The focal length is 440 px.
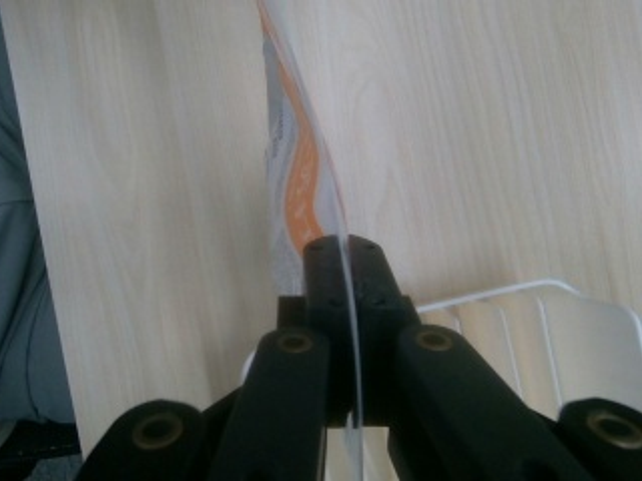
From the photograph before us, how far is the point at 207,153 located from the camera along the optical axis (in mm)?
318

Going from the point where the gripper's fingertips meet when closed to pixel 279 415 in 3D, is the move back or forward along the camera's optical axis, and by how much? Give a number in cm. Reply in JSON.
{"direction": "back", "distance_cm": 5.6}

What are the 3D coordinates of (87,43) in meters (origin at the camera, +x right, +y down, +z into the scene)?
(-0.170, -0.144, 0.307)

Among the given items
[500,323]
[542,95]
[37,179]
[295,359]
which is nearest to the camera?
[295,359]

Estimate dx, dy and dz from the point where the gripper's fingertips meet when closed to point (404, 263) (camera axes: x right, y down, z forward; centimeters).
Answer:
(6.0, 1.1, 22.3)

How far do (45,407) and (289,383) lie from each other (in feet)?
1.340

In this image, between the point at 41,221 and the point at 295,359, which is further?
the point at 41,221

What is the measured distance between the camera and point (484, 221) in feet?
1.128

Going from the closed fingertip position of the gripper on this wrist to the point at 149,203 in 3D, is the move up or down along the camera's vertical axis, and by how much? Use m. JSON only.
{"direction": "up", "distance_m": 0.034}

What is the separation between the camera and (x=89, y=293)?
308 millimetres

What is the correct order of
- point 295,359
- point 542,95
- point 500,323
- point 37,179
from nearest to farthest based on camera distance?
point 295,359
point 500,323
point 37,179
point 542,95

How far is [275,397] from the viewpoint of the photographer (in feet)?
0.197

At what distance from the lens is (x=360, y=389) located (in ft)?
0.261

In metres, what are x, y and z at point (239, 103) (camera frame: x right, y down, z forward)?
(-0.061, -0.102, 0.321)

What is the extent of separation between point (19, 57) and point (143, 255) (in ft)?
0.554

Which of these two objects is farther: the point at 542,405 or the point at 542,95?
the point at 542,95

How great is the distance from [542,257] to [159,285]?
0.966ft

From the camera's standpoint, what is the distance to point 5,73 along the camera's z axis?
347 millimetres

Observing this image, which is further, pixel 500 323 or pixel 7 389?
pixel 7 389

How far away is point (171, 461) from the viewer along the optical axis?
5.0 cm

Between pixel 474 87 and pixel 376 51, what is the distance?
8.1 centimetres

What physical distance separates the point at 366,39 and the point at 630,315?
10.03 inches

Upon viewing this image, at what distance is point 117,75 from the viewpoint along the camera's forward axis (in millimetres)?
310

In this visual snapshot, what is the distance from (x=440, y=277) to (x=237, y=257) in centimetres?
15.5

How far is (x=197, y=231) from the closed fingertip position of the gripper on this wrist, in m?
0.226

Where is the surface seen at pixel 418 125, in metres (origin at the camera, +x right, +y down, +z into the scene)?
(0.074, -0.088, 0.338)

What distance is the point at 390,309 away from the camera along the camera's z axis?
0.270ft
